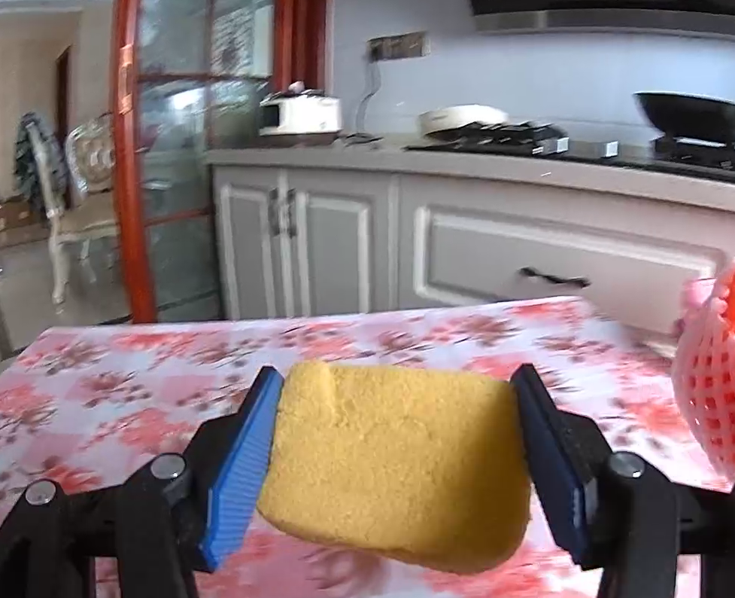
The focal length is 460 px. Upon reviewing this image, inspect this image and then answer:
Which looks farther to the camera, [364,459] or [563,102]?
[563,102]

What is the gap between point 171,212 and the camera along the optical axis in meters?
1.58

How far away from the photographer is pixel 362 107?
1.68 metres

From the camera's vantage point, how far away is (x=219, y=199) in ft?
4.80

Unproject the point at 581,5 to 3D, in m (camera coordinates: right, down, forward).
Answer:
(0.562, -0.770, 0.954)

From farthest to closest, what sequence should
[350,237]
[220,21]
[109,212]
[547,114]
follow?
1. [109,212]
2. [220,21]
3. [547,114]
4. [350,237]

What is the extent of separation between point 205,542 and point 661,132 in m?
1.03

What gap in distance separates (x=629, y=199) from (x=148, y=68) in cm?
150.0

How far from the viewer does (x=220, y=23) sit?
1472mm

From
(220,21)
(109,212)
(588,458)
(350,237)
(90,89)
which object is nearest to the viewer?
(588,458)

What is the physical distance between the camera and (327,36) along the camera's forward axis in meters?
1.69

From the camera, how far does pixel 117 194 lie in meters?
1.34

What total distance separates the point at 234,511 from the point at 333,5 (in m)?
1.99

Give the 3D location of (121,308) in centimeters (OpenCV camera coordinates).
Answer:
(-143.6, 7.8, 244.5)

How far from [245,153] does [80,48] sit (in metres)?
4.43

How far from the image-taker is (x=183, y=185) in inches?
62.25

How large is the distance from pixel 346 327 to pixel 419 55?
1.24 meters

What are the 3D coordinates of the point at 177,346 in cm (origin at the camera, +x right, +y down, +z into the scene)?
(-23.4, 6.1, 53.8)

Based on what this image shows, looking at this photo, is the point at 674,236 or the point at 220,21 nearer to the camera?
the point at 674,236

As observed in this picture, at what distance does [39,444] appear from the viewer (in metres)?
0.34

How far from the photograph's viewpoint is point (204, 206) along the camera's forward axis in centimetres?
167.4

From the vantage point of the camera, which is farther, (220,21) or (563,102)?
(220,21)

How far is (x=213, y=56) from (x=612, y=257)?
5.022 ft
